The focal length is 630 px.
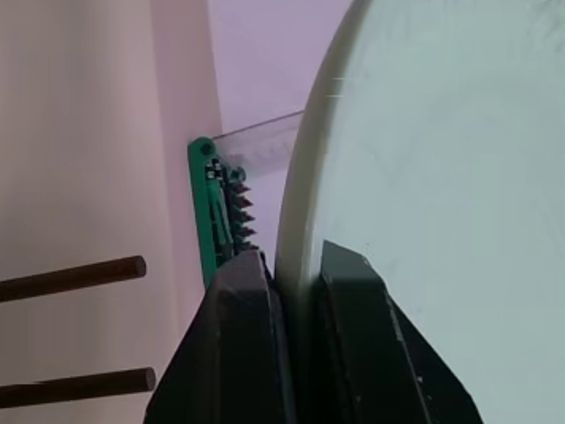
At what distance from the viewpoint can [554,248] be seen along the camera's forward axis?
0.176 m

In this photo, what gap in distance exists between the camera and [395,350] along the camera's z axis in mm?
72

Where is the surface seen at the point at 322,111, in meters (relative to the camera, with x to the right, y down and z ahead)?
(0.005, -0.014, 0.088)

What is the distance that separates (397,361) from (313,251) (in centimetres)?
1.9

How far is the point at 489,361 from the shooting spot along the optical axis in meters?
0.150

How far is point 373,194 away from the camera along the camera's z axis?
0.124 meters

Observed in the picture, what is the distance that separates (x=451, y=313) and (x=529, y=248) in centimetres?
3.9

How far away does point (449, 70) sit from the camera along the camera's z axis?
145 millimetres

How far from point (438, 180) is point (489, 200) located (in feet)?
0.070

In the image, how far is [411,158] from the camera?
13.5cm

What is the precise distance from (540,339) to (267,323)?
12.1 cm

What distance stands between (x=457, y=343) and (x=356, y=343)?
78 millimetres

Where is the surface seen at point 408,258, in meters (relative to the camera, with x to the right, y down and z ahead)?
(0.025, 0.009, 0.131)

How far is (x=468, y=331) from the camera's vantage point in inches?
5.74

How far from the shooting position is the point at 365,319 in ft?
0.244

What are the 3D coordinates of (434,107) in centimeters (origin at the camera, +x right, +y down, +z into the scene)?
(3.3, -2.3, 14.1)

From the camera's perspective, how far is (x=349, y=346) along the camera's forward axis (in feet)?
0.232

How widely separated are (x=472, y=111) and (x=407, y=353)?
0.094 metres
